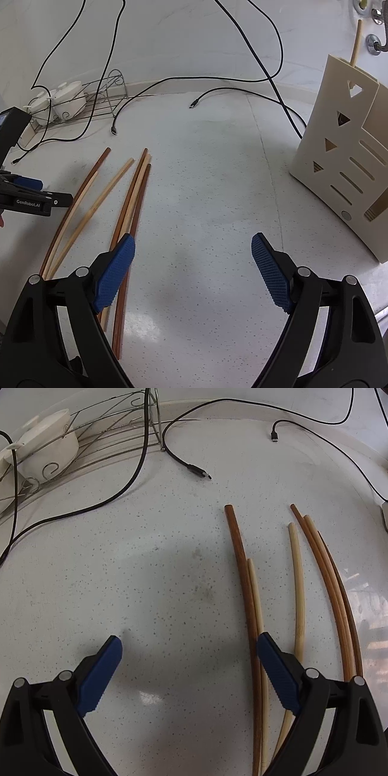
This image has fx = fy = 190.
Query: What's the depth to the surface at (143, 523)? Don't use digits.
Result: six inches
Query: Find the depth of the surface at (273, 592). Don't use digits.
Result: five inches
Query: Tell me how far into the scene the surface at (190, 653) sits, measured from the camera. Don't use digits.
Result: five inches
